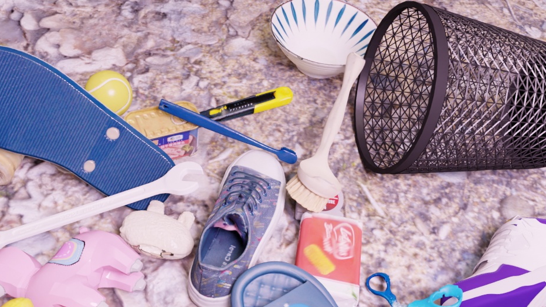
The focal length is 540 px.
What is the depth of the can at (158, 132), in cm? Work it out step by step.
Edge pixels: (132, 126), (197, 126)
True span across the view ≈ 8.8 cm
Apparent span = 197 − 132 = 65 px
Depth = focal length × true span ÷ apparent span = 540 × 8.8 ÷ 65 = 73.1 cm
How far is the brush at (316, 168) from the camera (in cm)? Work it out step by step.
Edge pixels: (364, 59), (296, 203)
True span across the view ≈ 21.0 cm
Apparent span = √((364 − 296)² + (203 − 59)²) = 159 px
Depth = focal length × true span ÷ apparent span = 540 × 21.0 ÷ 159 = 71.3 cm
